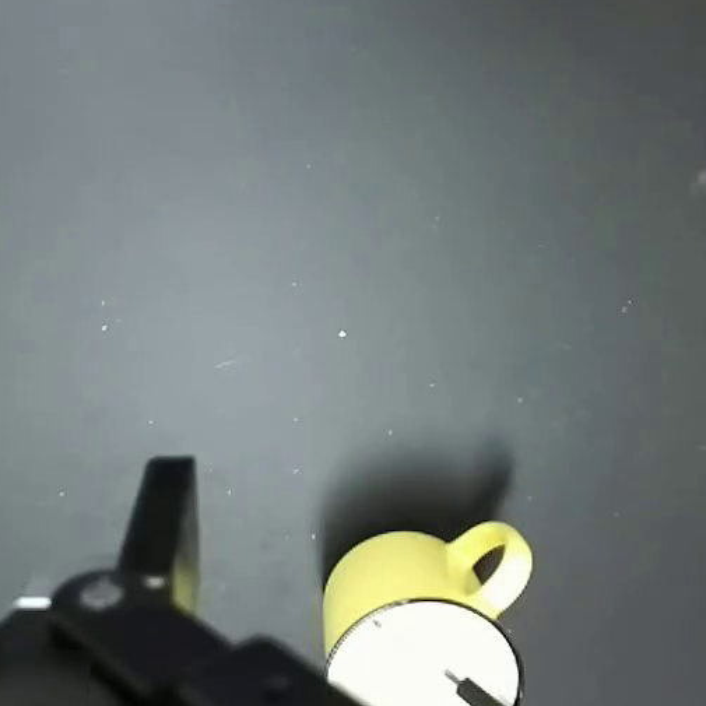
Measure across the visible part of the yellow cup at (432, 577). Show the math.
True size ≈ 10.9 cm
Endpoints: (324, 600), (532, 557)
Size in the image = √((532 − 324)² + (600 − 557)²) = 212 px
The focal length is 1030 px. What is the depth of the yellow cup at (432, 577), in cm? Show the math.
Distance from the camera = focal length × true size / size in the image = 1030 × 10.9 / 212 = 53.0 cm
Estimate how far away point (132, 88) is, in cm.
48.4
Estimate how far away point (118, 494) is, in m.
0.55
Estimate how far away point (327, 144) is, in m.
0.49
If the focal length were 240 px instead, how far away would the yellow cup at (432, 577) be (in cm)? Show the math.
Distance from the camera = focal length × true size / size in the image = 240 × 10.9 / 212 = 12.3 cm
